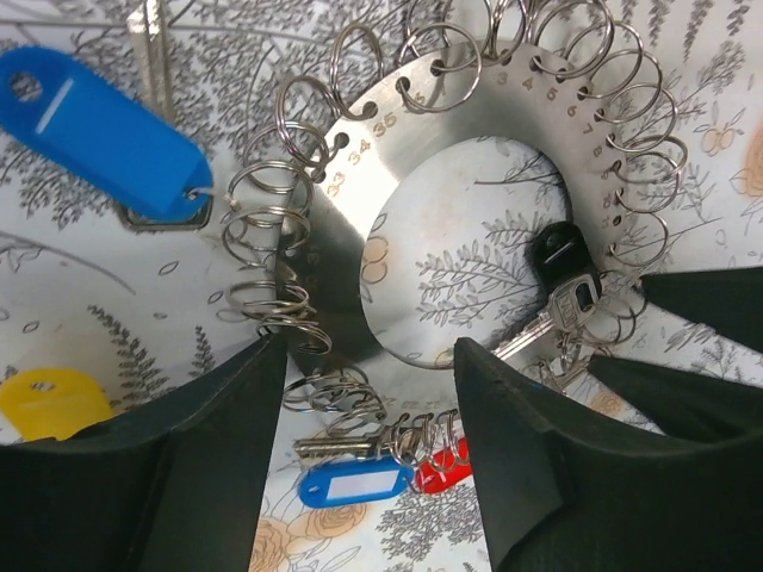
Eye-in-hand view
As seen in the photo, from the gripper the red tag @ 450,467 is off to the right.
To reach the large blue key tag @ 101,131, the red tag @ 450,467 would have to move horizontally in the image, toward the left.
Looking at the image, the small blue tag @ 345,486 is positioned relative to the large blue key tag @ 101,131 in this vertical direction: down.
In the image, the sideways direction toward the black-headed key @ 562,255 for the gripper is right.
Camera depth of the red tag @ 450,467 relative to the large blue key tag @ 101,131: farther.
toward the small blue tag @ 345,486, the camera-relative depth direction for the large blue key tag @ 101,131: farther
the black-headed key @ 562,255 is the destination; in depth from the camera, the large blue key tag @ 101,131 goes farther
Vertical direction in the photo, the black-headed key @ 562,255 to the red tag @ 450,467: down.
